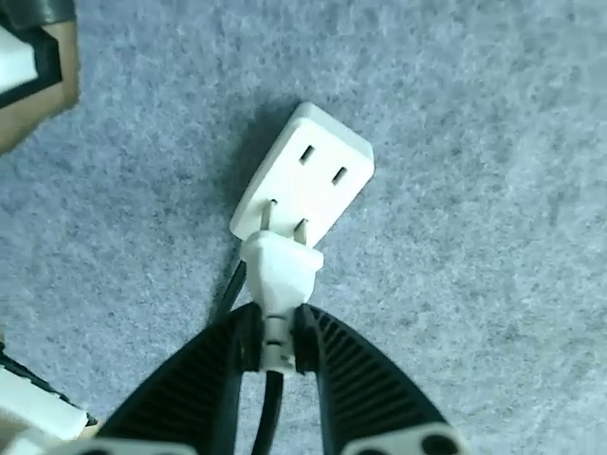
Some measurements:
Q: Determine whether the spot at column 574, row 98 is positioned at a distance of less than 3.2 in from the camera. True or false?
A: False
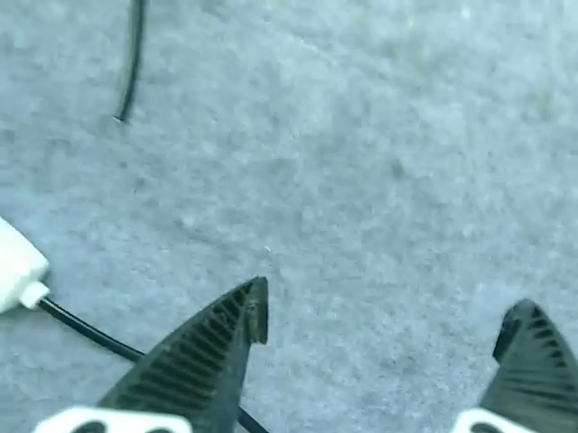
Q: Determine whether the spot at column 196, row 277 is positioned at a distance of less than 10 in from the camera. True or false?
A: True
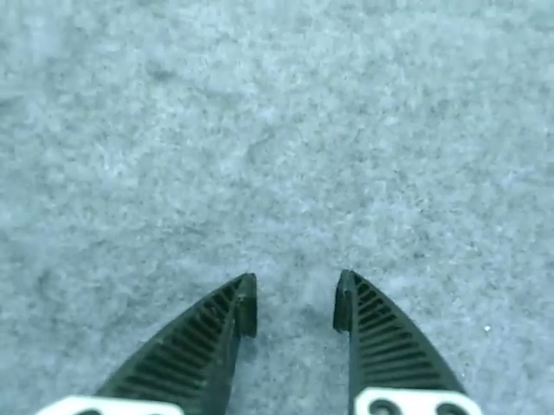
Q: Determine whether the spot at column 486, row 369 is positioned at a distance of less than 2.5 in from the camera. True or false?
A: False
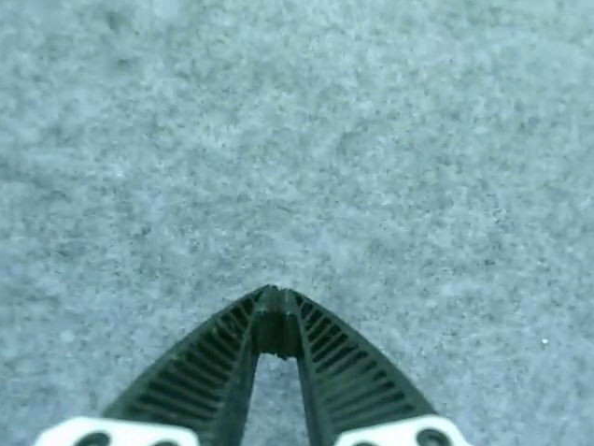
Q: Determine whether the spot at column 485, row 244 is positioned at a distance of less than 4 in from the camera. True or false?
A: False
